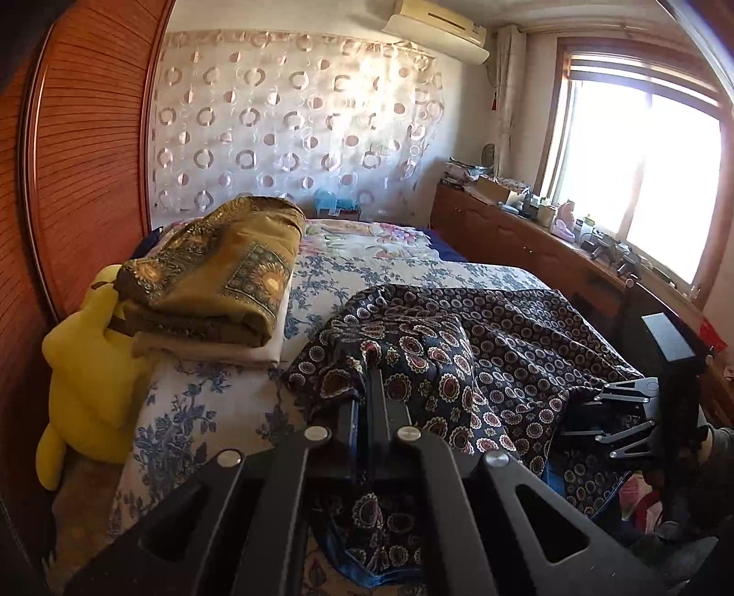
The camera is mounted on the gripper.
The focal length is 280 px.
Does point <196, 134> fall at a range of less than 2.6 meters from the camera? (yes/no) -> yes
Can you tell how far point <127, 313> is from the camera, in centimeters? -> Maybe 19.3 centimeters.
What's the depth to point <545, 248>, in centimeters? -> About 132.1 centimeters.
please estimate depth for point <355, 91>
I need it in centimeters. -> 159.9 centimeters, roughly.
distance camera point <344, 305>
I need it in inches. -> The depth is 13.4 inches.
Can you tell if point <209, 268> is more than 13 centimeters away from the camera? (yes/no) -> yes
